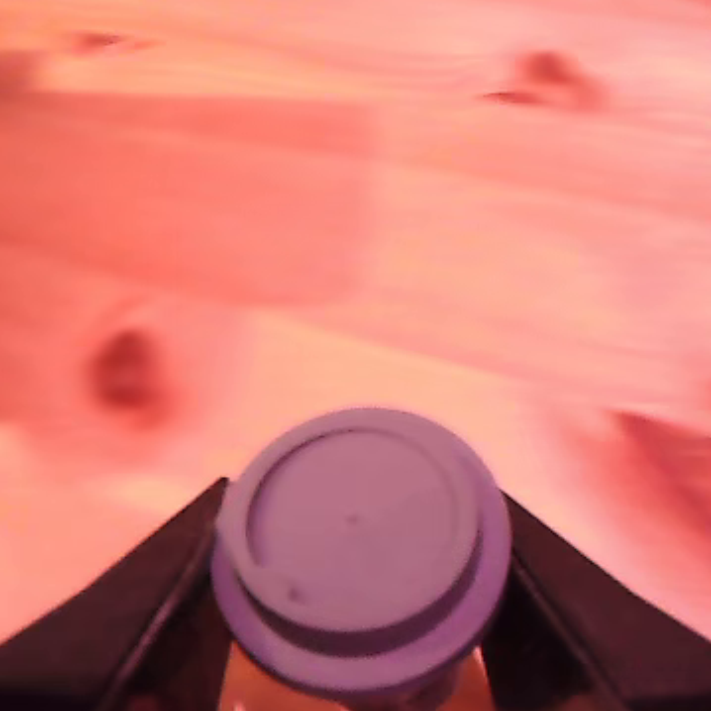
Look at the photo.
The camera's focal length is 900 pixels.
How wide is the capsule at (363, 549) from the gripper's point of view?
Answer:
3.4 centimetres
